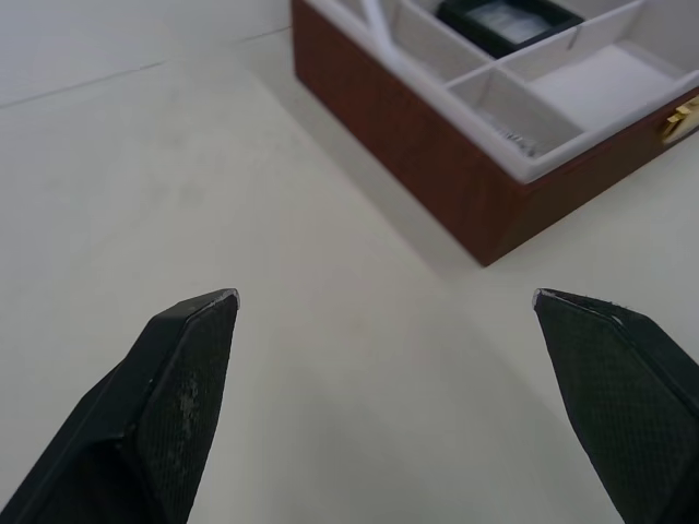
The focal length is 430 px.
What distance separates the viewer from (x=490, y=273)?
7.67 inches

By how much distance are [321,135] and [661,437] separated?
0.705 ft

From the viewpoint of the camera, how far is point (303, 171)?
228 millimetres

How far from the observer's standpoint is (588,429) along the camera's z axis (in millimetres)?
81

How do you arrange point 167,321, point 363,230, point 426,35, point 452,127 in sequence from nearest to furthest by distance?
point 167,321, point 452,127, point 363,230, point 426,35

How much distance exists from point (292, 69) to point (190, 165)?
102mm

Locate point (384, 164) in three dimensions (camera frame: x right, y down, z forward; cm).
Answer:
(1.8, -5.1, 22.7)

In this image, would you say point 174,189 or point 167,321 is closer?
point 167,321

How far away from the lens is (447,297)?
0.613 ft

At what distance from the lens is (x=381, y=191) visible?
0.727 feet

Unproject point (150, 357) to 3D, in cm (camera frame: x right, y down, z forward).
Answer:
(-3.1, 1.5, 6.5)

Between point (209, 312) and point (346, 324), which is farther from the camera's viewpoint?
point (346, 324)

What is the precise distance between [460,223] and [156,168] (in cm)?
15.8

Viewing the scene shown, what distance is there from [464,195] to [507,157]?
0.028 meters

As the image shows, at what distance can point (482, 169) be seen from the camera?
0.551 ft

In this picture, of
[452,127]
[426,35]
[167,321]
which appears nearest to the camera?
[167,321]

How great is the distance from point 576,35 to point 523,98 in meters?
0.087

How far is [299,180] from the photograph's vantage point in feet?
0.736

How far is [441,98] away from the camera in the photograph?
0.174 m

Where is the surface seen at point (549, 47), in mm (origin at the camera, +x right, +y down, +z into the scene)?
(124, -133, 265)

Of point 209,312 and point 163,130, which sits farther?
point 163,130

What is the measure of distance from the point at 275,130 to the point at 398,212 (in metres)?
0.089

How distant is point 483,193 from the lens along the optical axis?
0.570 ft
